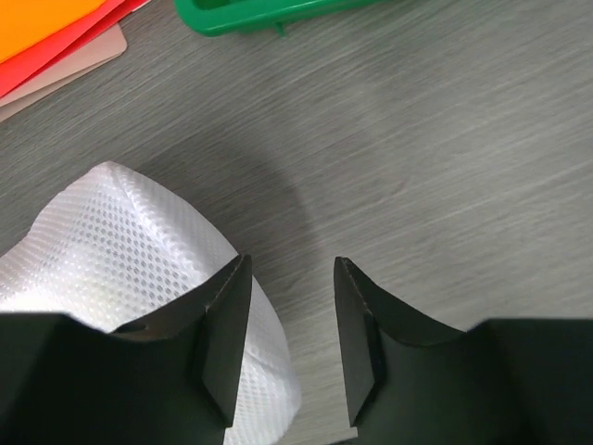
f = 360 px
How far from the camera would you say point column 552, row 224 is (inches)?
I'd say 9.8 inches.
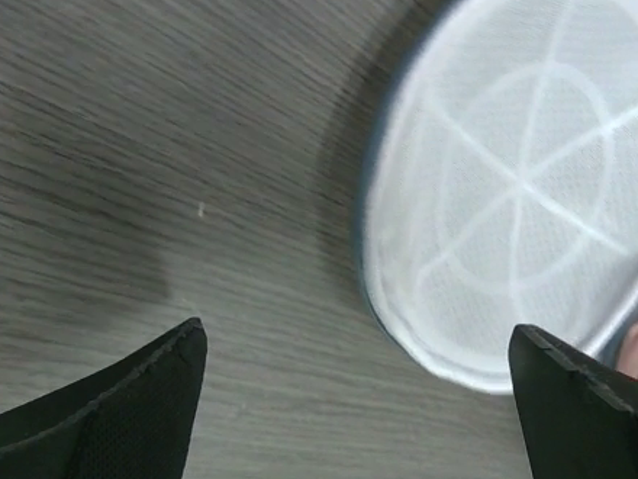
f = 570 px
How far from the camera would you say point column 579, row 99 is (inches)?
I'd say 7.8 inches.
